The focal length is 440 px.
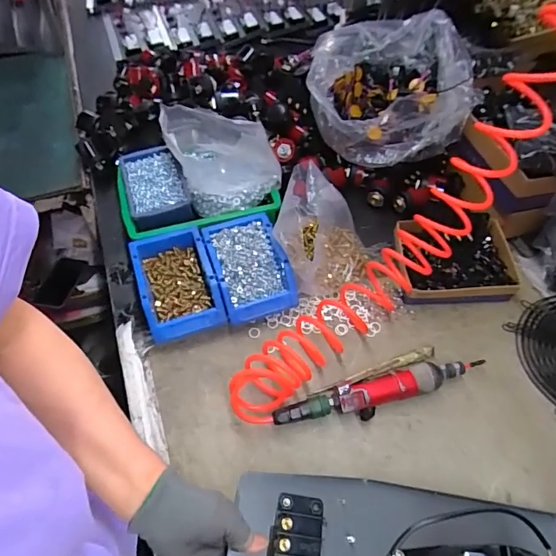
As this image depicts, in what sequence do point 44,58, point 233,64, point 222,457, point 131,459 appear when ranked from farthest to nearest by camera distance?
1. point 44,58
2. point 233,64
3. point 222,457
4. point 131,459

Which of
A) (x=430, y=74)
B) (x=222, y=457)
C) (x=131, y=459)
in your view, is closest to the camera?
(x=131, y=459)

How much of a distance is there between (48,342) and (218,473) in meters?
0.29

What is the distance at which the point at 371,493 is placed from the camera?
49.1 cm

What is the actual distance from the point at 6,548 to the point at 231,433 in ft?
1.23

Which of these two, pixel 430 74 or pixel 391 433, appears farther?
pixel 430 74

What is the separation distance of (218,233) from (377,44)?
384mm

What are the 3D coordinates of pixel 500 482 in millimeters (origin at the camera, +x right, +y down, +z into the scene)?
(278, 255, 553)

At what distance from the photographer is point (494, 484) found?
0.55 m

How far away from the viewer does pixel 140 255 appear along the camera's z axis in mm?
679

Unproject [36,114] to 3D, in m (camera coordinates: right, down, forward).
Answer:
(-0.534, -0.361, 0.979)

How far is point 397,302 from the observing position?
2.282 feet

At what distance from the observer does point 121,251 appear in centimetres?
73.2

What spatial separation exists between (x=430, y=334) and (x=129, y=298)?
0.47m

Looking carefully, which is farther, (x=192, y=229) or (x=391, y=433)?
(x=192, y=229)

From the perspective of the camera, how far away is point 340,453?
0.57 meters

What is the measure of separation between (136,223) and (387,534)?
21.00 inches

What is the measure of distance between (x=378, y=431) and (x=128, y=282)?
0.44m

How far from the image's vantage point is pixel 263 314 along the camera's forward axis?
655 millimetres

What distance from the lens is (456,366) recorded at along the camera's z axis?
0.60 meters

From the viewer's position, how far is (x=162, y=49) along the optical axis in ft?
3.56

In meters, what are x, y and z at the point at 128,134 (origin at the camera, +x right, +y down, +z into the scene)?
(-0.276, -0.265, 0.817)

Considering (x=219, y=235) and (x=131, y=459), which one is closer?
(x=131, y=459)
